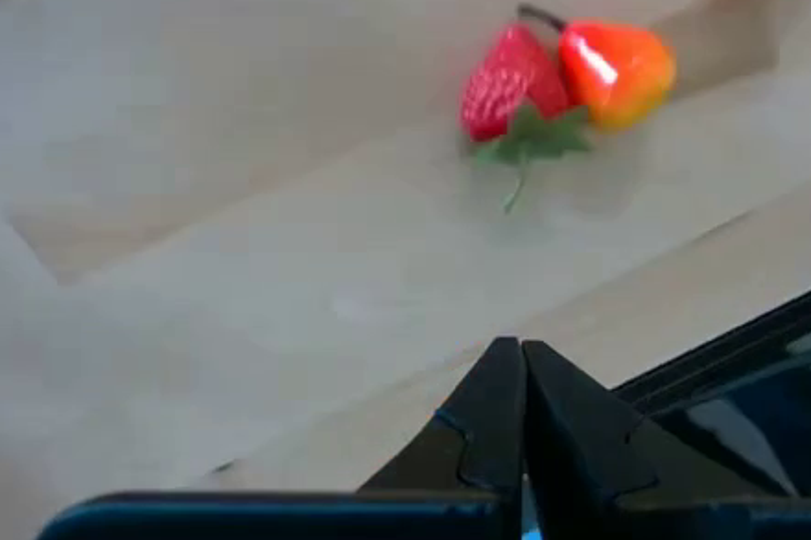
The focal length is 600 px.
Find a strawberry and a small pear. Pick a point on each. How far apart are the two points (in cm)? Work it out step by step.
Strawberry: pixel (504, 85), depth ≈ 16.3 cm
Small pear: pixel (616, 69), depth ≈ 16.9 cm
Difference in the image plane ≈ 3.3 cm
Depth difference = 16.9 − 16.3 = 0.6 cm
Distance = √(difference in the image plane² + depth difference²) = √(3.3² + 0.6²) = 3.4 cm
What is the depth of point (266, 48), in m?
0.169
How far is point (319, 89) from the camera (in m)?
0.177
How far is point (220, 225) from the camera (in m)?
0.188
